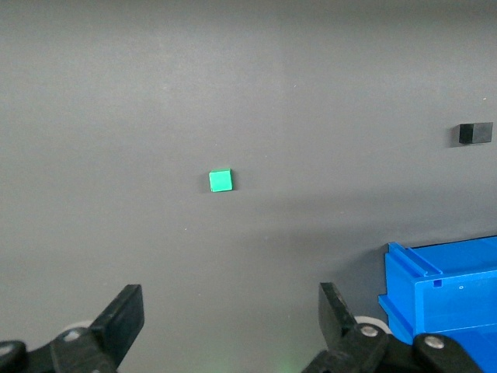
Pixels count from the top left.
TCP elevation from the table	41.9cm
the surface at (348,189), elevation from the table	0.0cm
